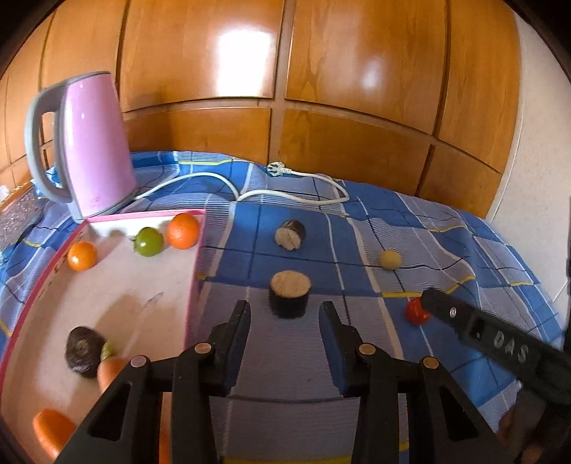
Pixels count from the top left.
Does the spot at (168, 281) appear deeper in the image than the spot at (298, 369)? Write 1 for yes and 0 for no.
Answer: 1
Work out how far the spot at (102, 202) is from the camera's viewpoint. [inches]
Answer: roughly 9.7 in
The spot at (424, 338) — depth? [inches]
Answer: roughly 6.6 in
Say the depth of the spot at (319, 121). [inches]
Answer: roughly 15.5 in
